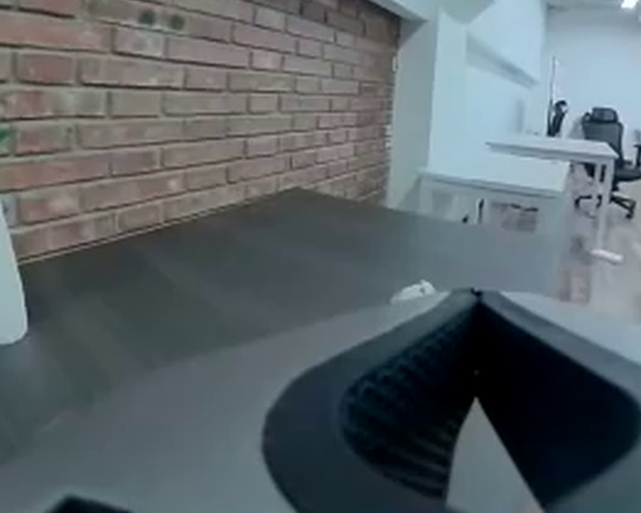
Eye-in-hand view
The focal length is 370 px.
Query: distance camera the spot at pixel (308,202)
(Unit: feet)
Result: 4 ft
Query: Does the gap between the lens and the spot at pixel (354,175) exceed 3.2 ft? (yes/no)
Result: yes
Query: Taking depth into account, what's the distance between the spot at pixel (462,241) and the spot at pixel (598,136)? (Unit: feet)
Result: 12 ft
Query: What's the camera depth reading for the spot at pixel (389,50)? (Unit: feet)
Result: 5 ft
